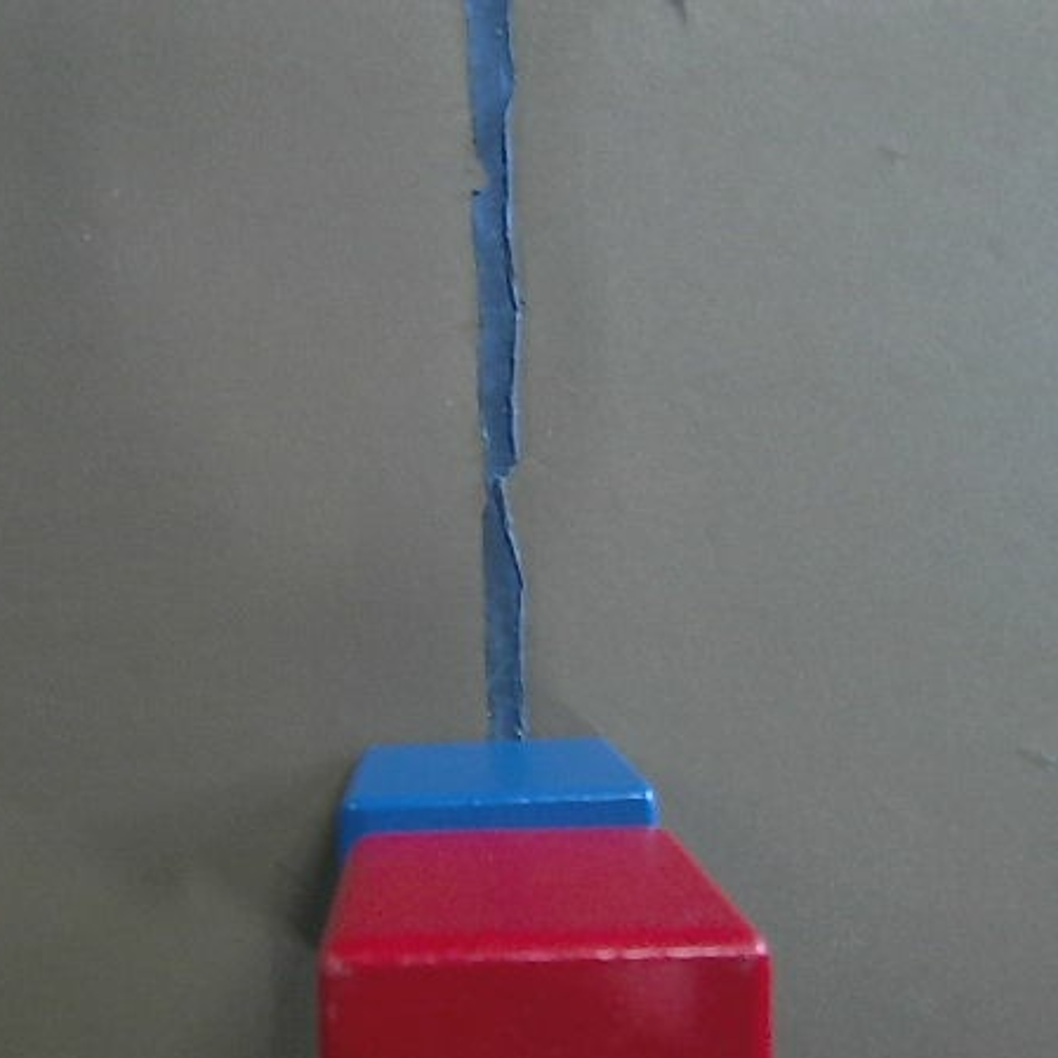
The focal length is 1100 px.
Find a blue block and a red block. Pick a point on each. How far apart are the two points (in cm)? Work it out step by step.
Blue block: pixel (538, 783), depth ≈ 18.0 cm
Red block: pixel (554, 979), depth ≈ 12.2 cm
Difference across the image ≈ 1.1 cm
Depth difference = 18.0 - 12.2 = 5.8 cm
Total distance = √(difference across the image² + depth difference²) = √(1.1² + 5.8²) = 5.9 cm
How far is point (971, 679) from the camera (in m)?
0.222
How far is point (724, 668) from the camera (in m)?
0.220
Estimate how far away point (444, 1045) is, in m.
0.121
